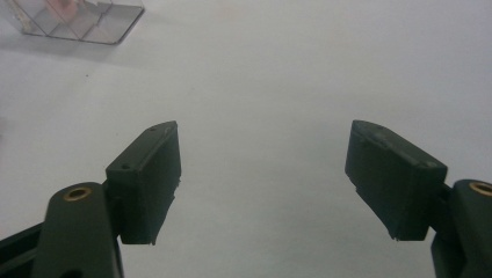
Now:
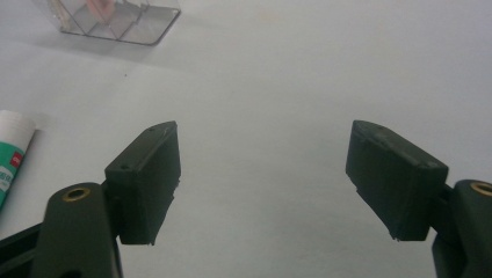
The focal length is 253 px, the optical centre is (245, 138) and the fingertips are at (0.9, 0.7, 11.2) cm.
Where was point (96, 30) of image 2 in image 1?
[58, 31]
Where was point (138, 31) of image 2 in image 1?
[101, 31]
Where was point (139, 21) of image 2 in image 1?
[101, 21]
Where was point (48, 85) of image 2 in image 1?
[7, 88]
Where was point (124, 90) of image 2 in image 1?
[86, 91]
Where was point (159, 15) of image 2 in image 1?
[122, 14]
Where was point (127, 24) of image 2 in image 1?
[89, 24]
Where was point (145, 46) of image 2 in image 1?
[108, 46]
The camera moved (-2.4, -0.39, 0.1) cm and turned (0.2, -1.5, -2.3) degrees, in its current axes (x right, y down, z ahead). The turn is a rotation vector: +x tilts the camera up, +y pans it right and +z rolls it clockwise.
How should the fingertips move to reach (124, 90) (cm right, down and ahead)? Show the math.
Same point in image 1: (86, 91)
Lens distortion: small
Without the rotation = (86, 91) rotated by (-0.2, 1.5, 2.3) degrees = (97, 87)
Shift in x = 97 - 124 = -27 px
Pixels from centre = 97 - 245 = -148 px
Depth = (focal length × move right - pixels from centre × move ahead) / shift = (253 × (-2.4) - (-148) × 0.1) / (-27) = (-607.2 - (-14.8)) / (-27) = -592.4 / (-27) = 21.9 cm
Right of the camera = (x - centre x) × depth / focal length = (124 - 245) × 21.9 / 253 = -10.5 cm
Down from the camera = (y - centre y) × depth / focal length = (90 - 138) × 21.9 / 253 = -4.2 cm
From the fingertips = (right, down, depth) - fingertips = (-10.5, -4.2, 21.9) - (0.9, 0.7, 11.2) = (-11.4, -4.9, 10.7) cm
Between the fingers? no
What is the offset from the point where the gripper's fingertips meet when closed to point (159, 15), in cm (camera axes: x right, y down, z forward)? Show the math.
Same point in image 1: (122, 14)
Lens distortion: small
Without the rotation = (122, 14) rotated by (-0.2, 1.5, 2.3) degrees = (135, 12)
Shift in x = 135 - 159 = -24 px
Pixels from centre = 135 - 245 = -110 px
Depth = (focal length × move right - pixels from centre × move ahead) / shift = (253 × (-2.4) - (-110) × 0.1) / (-24) = (-607.2 - (-11)) / (-24) = -596.2 / (-24) = 24.8 cm
Right of the camera ≈ -8.5 cm
Down from the camera ≈ -12.2 cm
From the fingertips = (right, down, depth) - fingertips = (-8.5, -12.2, 24.8) - (0.9, 0.7, 11.2) = (-9.4, -12.9, 13.6) cm
Between the fingers? no
